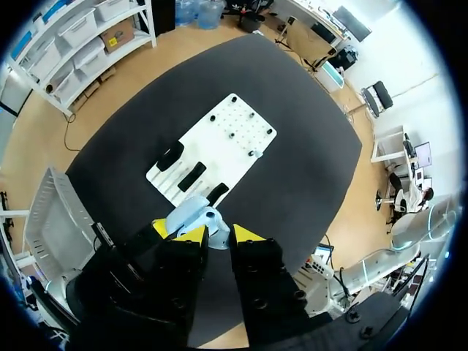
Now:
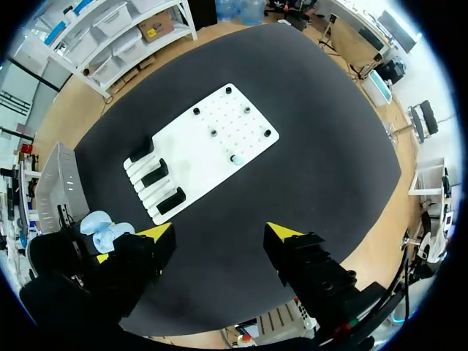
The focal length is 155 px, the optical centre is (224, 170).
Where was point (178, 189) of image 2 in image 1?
[220, 184]
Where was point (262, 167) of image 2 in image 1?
[270, 156]
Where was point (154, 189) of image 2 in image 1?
[189, 192]
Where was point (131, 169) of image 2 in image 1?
[157, 179]
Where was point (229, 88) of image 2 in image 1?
[234, 97]
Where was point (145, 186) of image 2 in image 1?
[183, 190]
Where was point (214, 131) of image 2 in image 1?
[232, 134]
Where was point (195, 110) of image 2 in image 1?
[212, 117]
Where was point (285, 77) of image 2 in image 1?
[270, 85]
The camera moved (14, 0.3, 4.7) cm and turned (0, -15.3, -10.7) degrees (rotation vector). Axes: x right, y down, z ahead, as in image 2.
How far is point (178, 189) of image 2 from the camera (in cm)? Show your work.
Same point in image 1: (220, 184)
Lens distortion: small
Without the rotation = (220, 184) rotated by (0, 15.3, 10.7) degrees = (259, 187)
Parallax in x = 259 - 178 = 81 px
Pixels from centre = 259 - 224 = 35 px
Depth = (focal length · move right - pixels from centre · move ahead) / parallax = (155 · 14 - 35 · 4.7) / 81 = (2170 - 164.5) / 81 = 2005.5 / 81 = 24.8 cm
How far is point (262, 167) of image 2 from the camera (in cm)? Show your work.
Same point in image 1: (270, 156)
Lens distortion: small
Without the rotation = (270, 156) rotated by (0, 15.3, 10.7) degrees = (322, 168)
Parallax in x = 322 - 262 = 60 px
Pixels from centre = 322 - 224 = 98 px
Depth = (focal length · move right - pixels from centre · move ahead) / parallax = (155 · 14 - 98 · 4.7) / 60 = (2170 - 460.6) / 60 = 1709.4 / 60 = 28.5 cm
